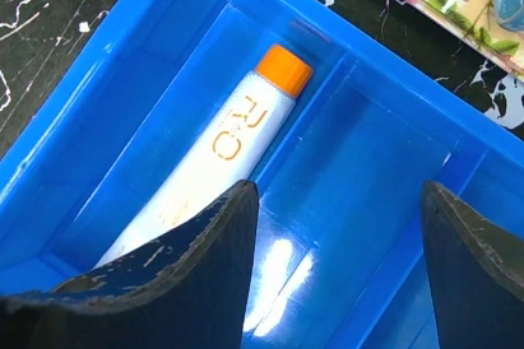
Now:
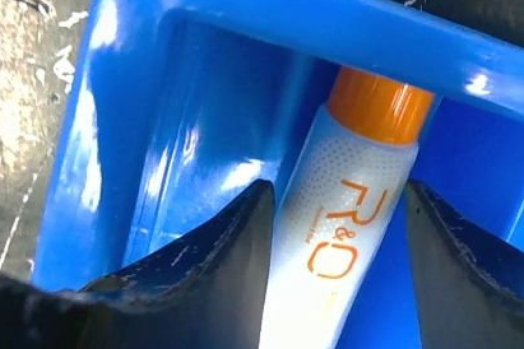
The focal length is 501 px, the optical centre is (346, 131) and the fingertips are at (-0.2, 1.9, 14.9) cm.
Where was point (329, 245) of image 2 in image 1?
[227, 134]
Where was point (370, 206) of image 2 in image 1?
[255, 116]
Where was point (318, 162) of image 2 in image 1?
[237, 88]
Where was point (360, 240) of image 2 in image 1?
[245, 136]
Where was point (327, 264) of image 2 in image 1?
[223, 147]
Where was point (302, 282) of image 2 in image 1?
[208, 158]
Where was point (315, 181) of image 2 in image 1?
[232, 97]
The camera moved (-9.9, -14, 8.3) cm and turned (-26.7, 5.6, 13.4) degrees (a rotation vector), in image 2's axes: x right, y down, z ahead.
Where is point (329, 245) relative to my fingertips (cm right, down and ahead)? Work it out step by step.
Match in image 1: (227, 134)
Lens distortion: small
Without the rotation = (227, 134) rotated by (26.7, -5.6, -13.4) degrees = (133, -79)
Disparity in y = -79 - 245 = -324 px
Pixels from centre = -79 - 131 = -210 px
Depth = (focal length * move down - pixels from centre * move ahead) / disparity = (501 * (-14) - (-210) * 8.3) / (-324) = (-7014 - (-1743)) / (-324) = -5271 / (-324) = 16.3 cm
Right of the camera = (x - centre x) * depth / focal length = (329 - 346) * 16.3 / 501 = -0.6 cm
Down from the camera = (y - centre y) * depth / focal length = (245 - 131) * 16.3 / 501 = 3.7 cm
Offset = (right, down, depth) - fingertips = (-0.6, 3.7, 16.3) - (-0.2, 1.9, 14.9) = (-0.4, 1.8, 1.4) cm
If I closed now, would that point be between the fingertips? no
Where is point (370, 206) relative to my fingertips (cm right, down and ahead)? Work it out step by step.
Match in image 1: (255, 116)
Lens distortion: small
Without the rotation = (255, 116) rotated by (26.7, -5.6, -13.4) degrees = (157, -108)
Disparity in y = -108 - 206 = -314 px
Pixels from centre = -108 - 131 = -239 px
Depth = (focal length * move down - pixels from centre * move ahead) / disparity = (501 * (-14) - (-239) * 8.3) / (-314) = (-7014 - (-1983.7)) / (-314) = -5030.3 / (-314) = 16.0 cm
Right of the camera = (x - centre x) * depth / focal length = (370 - 346) * 16.0 / 501 = 0.8 cm
Down from the camera = (y - centre y) * depth / focal length = (206 - 131) * 16.0 / 501 = 2.4 cm
Offset = (right, down, depth) - fingertips = (0.8, 2.4, 16.0) - (-0.2, 1.9, 14.9) = (1.0, 0.5, 1.1) cm
If I closed now, would that point be between the fingertips? maybe
